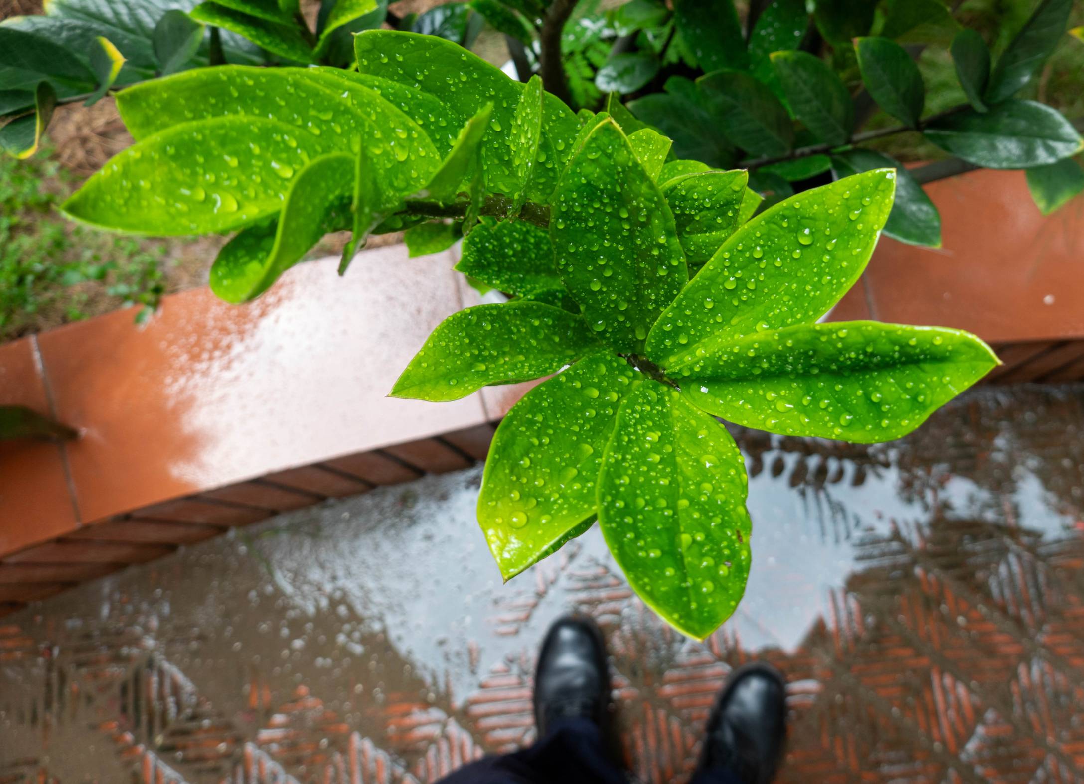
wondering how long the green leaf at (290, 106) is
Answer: Around 10.5 cm
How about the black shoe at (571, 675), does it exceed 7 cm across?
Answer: Yes
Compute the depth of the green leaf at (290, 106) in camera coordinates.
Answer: Around 26.3 cm
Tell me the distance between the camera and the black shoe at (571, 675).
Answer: Around 114.7 cm
